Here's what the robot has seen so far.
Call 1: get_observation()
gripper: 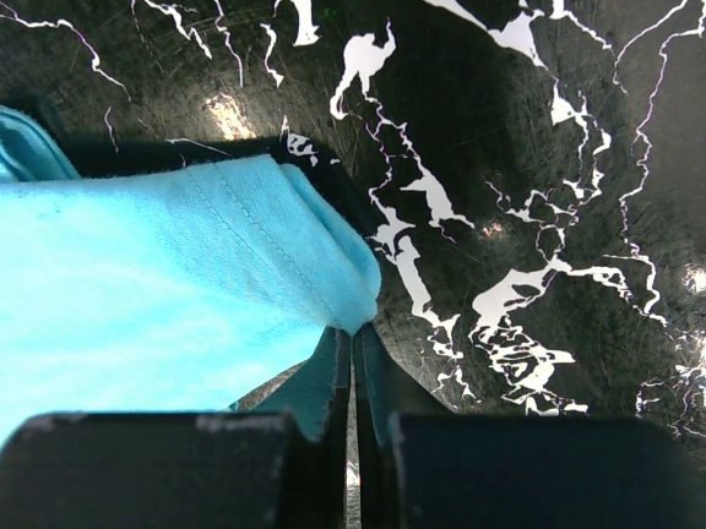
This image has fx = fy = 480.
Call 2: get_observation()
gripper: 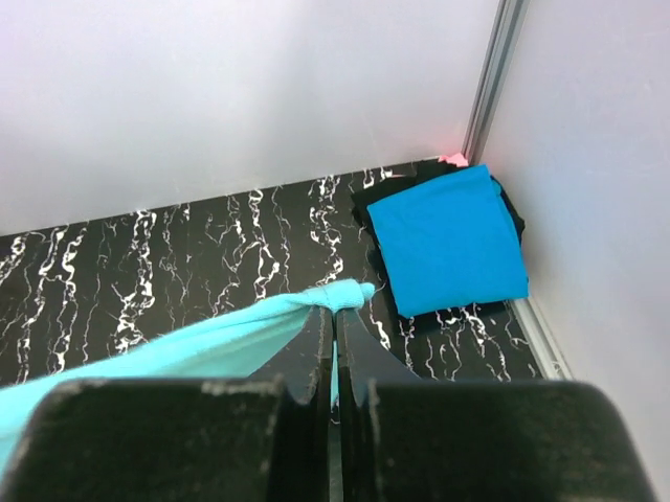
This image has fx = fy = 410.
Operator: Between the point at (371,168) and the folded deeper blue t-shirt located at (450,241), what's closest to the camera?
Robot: folded deeper blue t-shirt located at (450,241)
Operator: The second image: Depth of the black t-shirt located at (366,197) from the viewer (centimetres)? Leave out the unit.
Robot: 72.1
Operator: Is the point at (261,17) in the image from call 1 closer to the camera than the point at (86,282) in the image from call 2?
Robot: yep
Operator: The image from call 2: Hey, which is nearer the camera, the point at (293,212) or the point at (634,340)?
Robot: point at (634,340)
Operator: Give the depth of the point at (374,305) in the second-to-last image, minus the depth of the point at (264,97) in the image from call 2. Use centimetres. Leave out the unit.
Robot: -49.4
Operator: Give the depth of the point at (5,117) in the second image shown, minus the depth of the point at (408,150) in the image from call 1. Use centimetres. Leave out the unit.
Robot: 45.8
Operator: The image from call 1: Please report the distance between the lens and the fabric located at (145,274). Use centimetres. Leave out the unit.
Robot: 13.1
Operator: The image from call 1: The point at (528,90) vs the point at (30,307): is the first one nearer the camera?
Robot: yep
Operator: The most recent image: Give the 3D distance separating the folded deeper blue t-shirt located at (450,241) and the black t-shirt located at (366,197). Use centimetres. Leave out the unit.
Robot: 17.8
